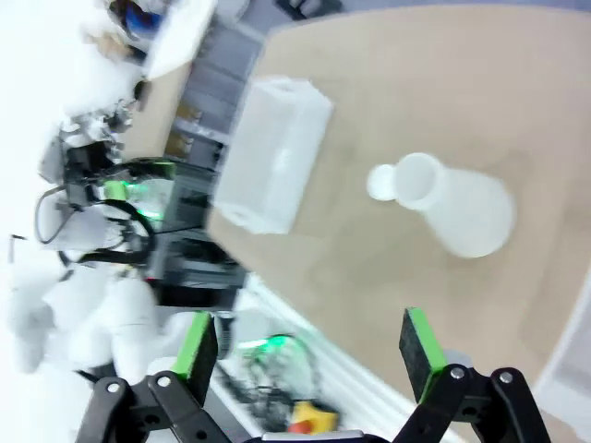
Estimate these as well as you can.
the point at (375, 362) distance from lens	0.45m
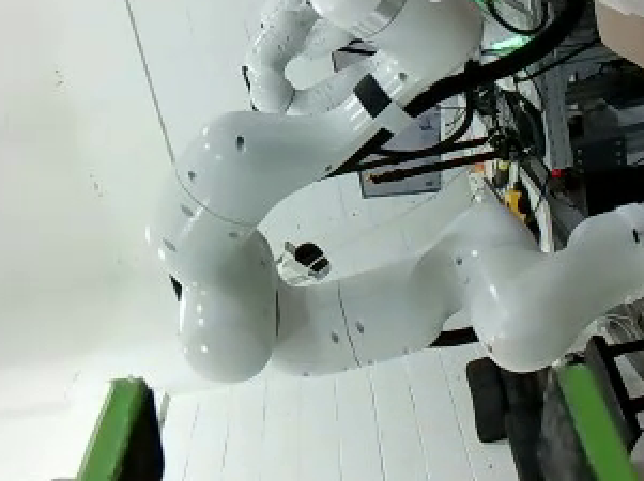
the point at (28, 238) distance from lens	4.79m
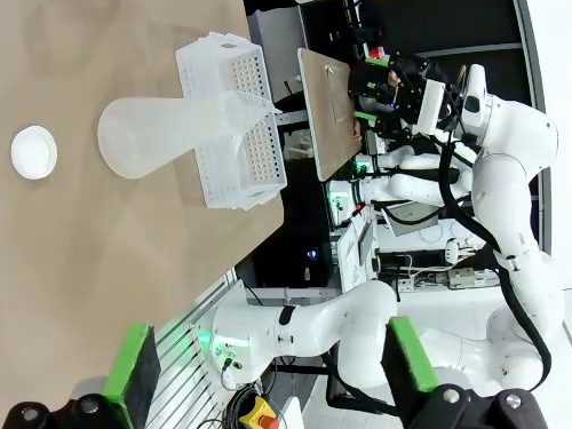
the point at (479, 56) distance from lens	3.91m
